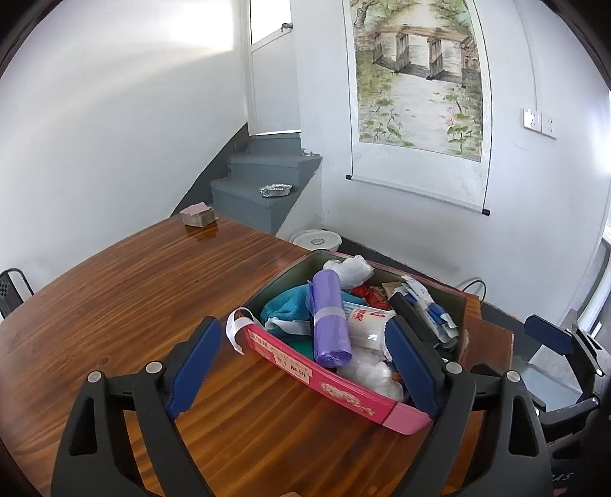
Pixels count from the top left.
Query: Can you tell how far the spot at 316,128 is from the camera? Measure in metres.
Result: 1.36 m
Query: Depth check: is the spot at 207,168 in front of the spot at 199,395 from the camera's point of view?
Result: No
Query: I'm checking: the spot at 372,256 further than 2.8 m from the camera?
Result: No
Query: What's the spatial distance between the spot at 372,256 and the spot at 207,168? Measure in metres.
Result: 1.54 m
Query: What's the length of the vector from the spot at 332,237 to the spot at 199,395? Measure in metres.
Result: 1.29 m
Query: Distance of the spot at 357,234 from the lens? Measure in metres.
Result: 1.46 m
